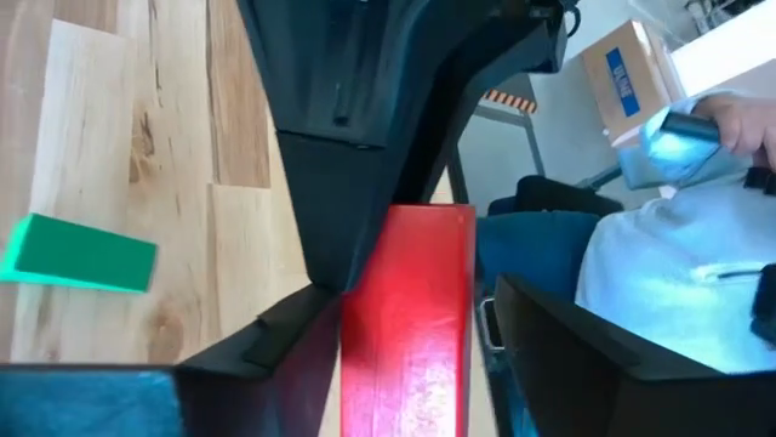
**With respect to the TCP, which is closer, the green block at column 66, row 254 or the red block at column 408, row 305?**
the red block

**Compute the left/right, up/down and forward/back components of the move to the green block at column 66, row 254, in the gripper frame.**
left by 176 mm, down by 28 mm, forward by 84 mm

